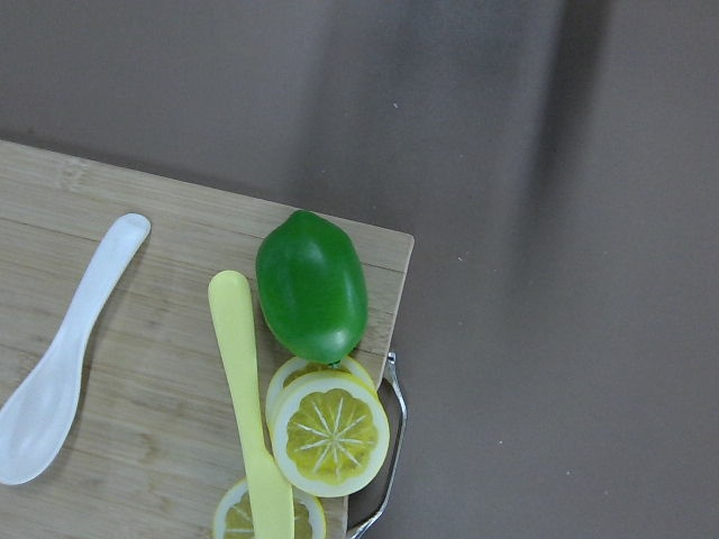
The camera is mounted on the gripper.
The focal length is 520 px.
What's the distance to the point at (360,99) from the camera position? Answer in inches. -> 11.0 inches
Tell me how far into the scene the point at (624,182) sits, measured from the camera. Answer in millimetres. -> 269 millimetres
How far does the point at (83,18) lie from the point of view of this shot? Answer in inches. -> 11.4 inches
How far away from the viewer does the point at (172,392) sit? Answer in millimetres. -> 267 millimetres
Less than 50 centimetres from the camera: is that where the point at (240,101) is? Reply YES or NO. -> YES
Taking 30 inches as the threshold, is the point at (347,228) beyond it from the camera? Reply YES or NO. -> NO
